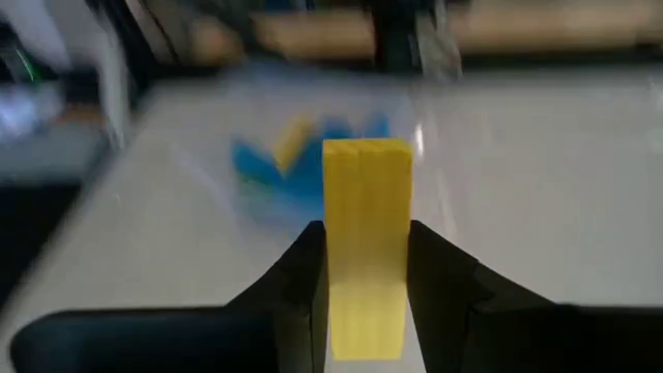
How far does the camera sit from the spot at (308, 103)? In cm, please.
about 43.4 cm
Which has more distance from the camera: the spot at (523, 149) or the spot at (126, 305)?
the spot at (523, 149)
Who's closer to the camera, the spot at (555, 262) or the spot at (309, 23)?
the spot at (555, 262)
